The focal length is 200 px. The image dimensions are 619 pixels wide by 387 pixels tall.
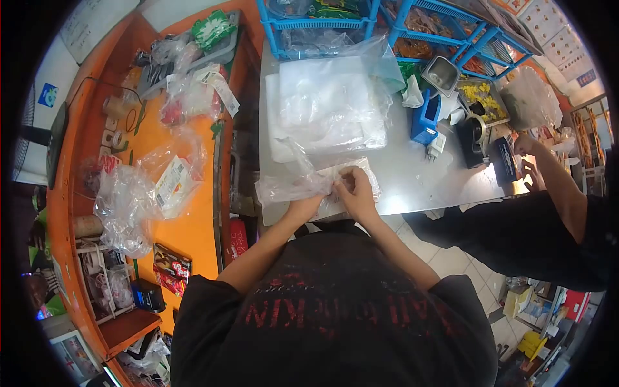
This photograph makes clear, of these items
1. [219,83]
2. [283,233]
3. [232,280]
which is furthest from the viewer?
[219,83]

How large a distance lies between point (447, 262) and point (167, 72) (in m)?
1.954

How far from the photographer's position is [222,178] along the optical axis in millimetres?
553

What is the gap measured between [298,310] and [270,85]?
1.831 ft

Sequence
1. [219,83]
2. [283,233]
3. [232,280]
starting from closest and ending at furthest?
[232,280] → [283,233] → [219,83]

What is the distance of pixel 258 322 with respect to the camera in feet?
0.549

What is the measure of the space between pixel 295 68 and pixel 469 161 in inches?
23.80

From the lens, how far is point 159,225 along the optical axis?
1.651 ft

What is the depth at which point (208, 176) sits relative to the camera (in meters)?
0.517

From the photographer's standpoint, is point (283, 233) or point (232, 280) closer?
point (232, 280)

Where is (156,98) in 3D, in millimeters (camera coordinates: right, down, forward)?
(-647, -386, 534)

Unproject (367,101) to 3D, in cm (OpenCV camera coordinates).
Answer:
(13.7, -24.8, 47.8)

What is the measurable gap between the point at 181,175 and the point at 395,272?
559 mm

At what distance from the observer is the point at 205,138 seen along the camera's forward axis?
0.522 m

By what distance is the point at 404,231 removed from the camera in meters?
1.290

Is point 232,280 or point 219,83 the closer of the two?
point 232,280

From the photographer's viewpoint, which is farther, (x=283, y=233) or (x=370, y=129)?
(x=370, y=129)

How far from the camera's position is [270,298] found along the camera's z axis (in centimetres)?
19.9

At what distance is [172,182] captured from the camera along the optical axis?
460mm

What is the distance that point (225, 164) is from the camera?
56.5cm

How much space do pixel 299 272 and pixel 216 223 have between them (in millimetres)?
378

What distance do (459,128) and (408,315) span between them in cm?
59.3

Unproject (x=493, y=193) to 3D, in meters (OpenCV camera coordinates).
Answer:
(0.623, -0.003, 0.488)
